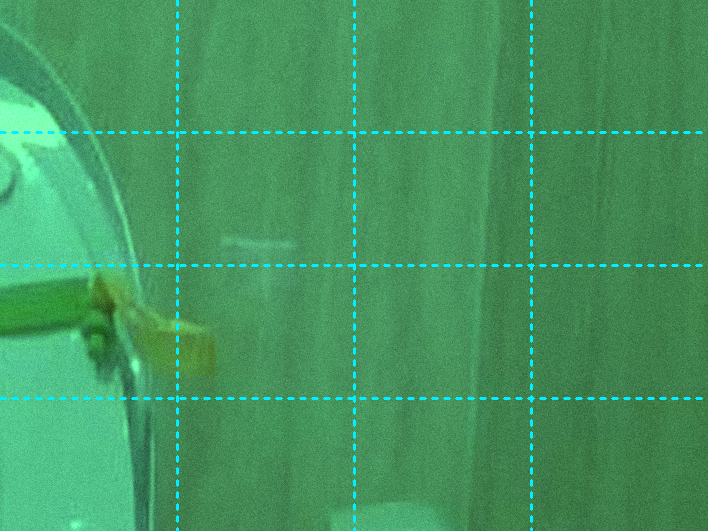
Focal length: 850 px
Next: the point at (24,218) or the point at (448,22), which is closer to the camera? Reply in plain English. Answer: Between the point at (24,218) and the point at (448,22), the one closer to the camera is the point at (24,218).
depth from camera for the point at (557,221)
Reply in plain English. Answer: The photo places the point at (557,221) at a depth of 72.1 centimeters.
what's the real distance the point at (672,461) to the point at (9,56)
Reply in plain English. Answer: distance from the point at (672,461) to the point at (9,56) is roughly 47.5 centimeters
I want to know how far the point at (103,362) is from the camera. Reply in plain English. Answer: Seen from the camera, the point at (103,362) lies at a depth of 49.9 centimeters.
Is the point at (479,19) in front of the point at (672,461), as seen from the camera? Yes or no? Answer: No
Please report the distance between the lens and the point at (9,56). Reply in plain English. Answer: Relative to the camera, the point at (9,56) sits at a depth of 57.7 centimeters.
